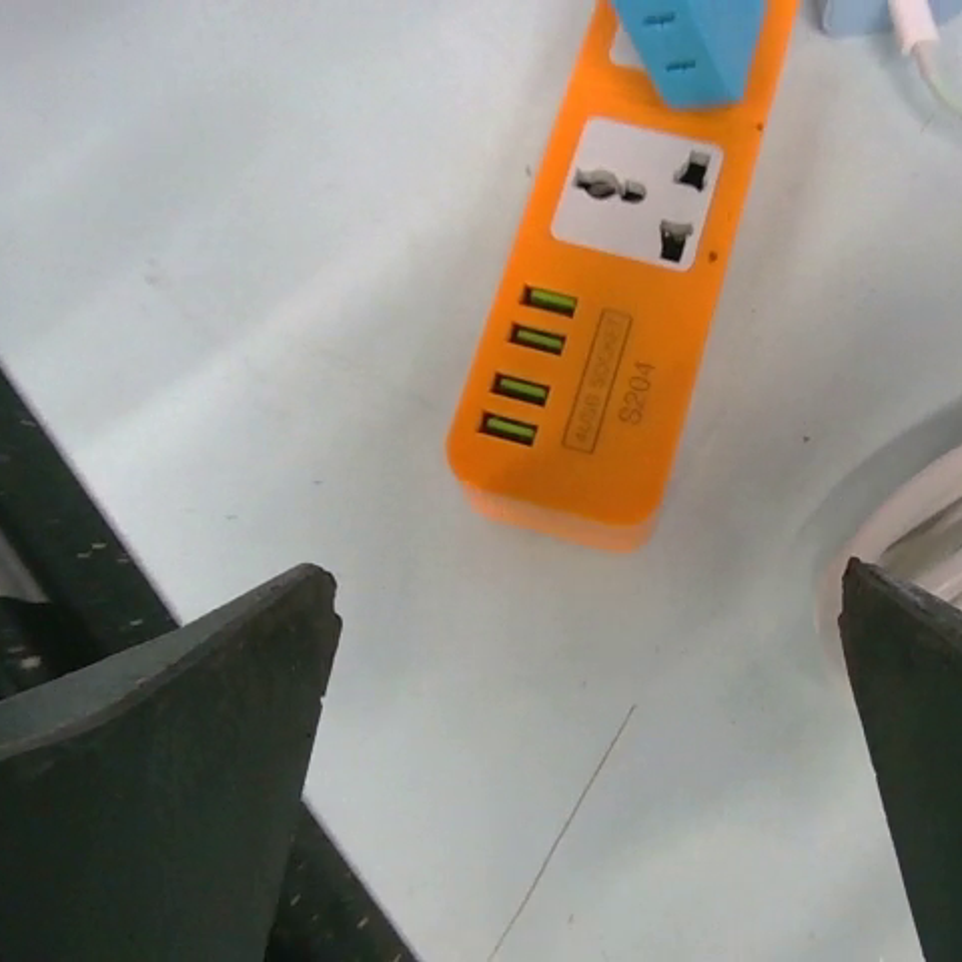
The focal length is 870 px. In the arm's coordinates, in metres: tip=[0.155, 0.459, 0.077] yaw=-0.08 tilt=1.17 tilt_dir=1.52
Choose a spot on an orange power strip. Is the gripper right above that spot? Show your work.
Orange power strip: pixel (574, 405)
Going straight down, the gripper lands at: (607, 627)
Gap right in the image ≈ -0.006 m
Gap up in the image ≈ 0.044 m
Image right, in the arm's axes = (cos(yaw), sin(yaw)) = (cos(-0.08), sin(-0.08)) = (0.997, -0.080)
Image up, in the arm's axes = (-sin(yaw), cos(yaw)) = (0.080, 0.997)
Move = gap right * image right + gap up * image up = -0.006 * (0.997, -0.080) + 0.044 * (0.080, 0.997) = (-0.002, 0.044) m
Target = tip + move = (0.155, 0.459) + (-0.002, 0.044) = (0.153, 0.503) m
Distance to move = sqrt((-0.002)^2 + 0.044^2) = 0.044 m
Lined up (within 0.02 m)? 0.044 >= 0.02, so no
